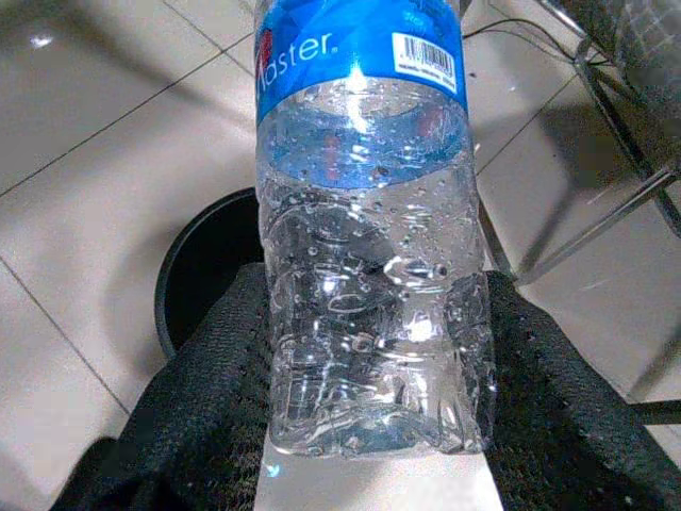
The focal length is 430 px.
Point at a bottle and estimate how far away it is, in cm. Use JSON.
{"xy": [384, 369], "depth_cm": 7.8}
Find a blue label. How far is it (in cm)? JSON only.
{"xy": [311, 42], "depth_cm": 8.2}
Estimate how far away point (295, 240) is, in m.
0.09
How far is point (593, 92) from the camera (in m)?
0.83
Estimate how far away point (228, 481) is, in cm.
6.3
